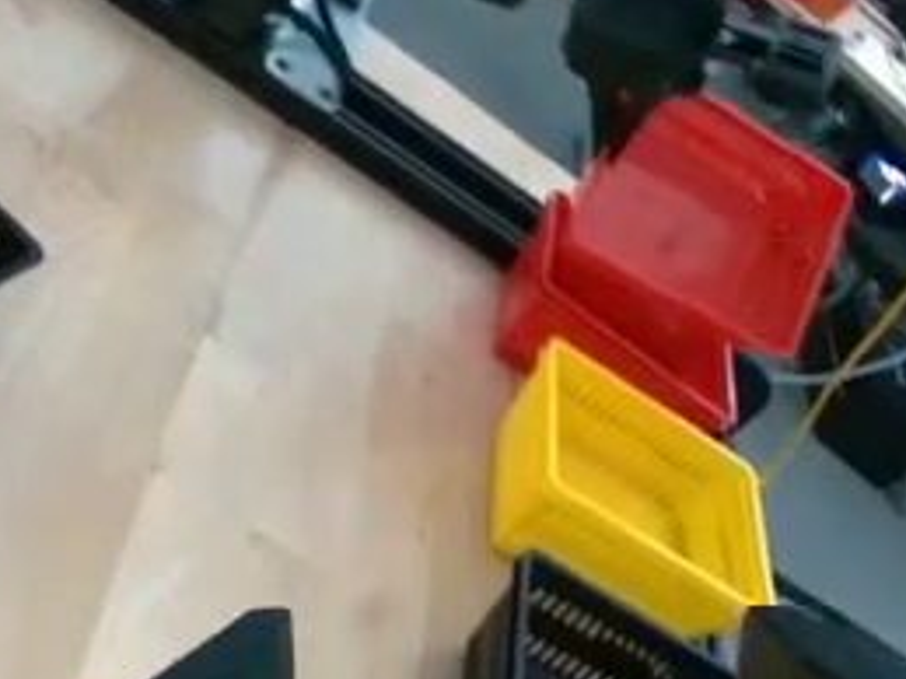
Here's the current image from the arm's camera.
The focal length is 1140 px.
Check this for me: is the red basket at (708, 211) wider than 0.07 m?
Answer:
Yes.
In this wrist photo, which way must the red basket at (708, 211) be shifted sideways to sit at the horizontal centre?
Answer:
Left.
